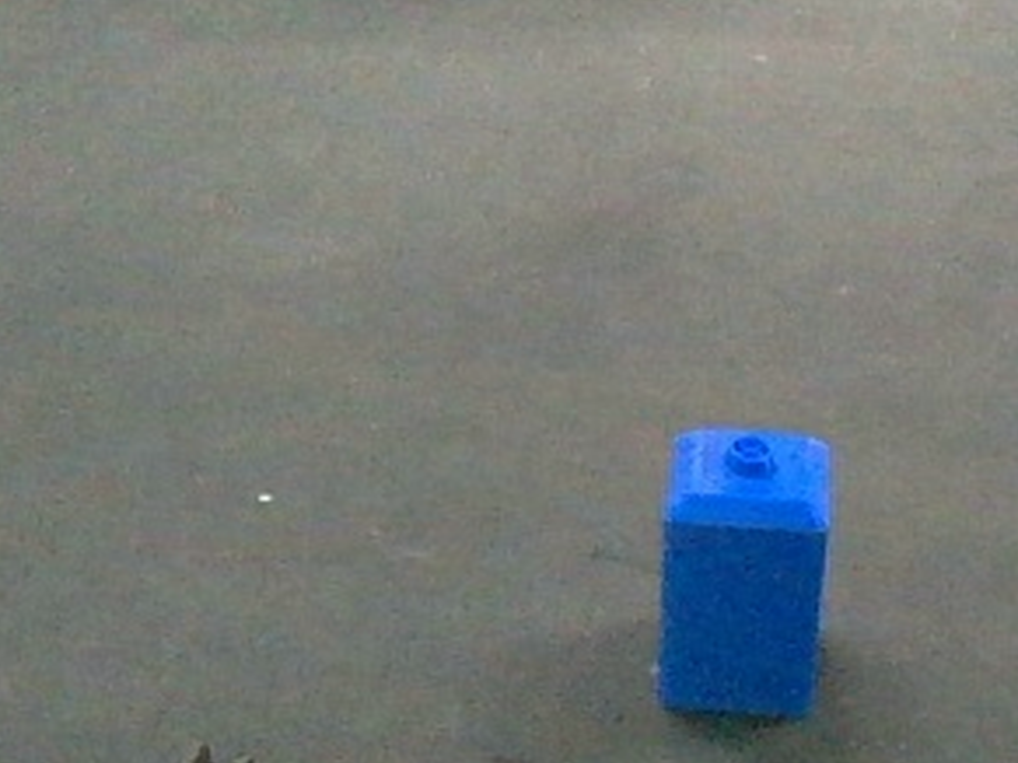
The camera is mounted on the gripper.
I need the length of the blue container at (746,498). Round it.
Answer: Probably 8 centimetres.
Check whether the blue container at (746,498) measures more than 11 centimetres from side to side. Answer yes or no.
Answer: No.
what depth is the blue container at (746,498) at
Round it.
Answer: 38 centimetres, roughly.
